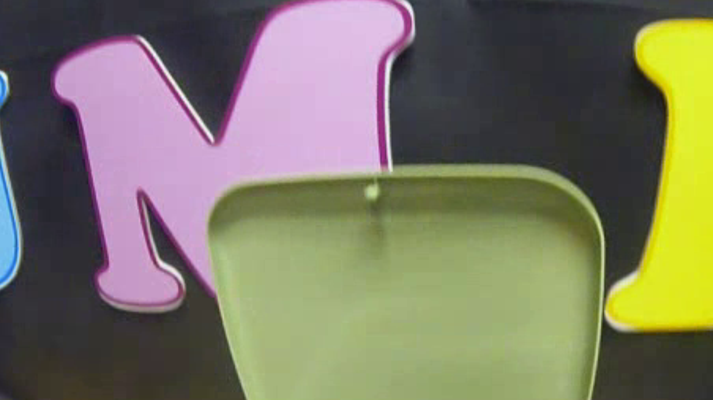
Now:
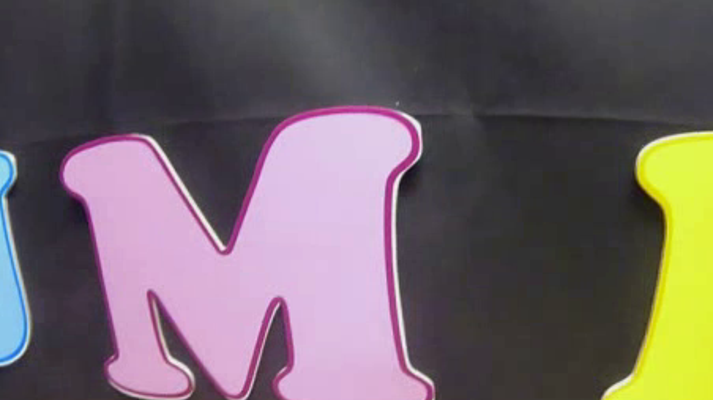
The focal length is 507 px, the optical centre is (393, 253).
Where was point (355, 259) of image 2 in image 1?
[347, 145]
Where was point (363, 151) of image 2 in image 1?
[355, 34]
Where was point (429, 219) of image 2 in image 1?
[423, 103]
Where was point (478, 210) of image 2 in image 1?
[473, 93]
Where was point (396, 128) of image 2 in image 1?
[388, 10]
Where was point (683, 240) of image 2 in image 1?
[686, 128]
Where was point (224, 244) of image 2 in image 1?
[214, 136]
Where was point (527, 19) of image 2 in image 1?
out of view
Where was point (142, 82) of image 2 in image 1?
out of view
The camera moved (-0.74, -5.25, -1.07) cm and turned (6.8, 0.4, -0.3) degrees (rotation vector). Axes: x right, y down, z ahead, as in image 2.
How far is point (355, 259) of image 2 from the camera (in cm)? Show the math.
Match in image 1: (347, 145)
Lens distortion: too large to triangulate
Depth by eye ≈ 38.7 cm
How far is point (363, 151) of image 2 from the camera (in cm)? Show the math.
Match in image 1: (355, 34)
Lens distortion: too large to triangulate
Depth by eye ≈ 36.5 cm
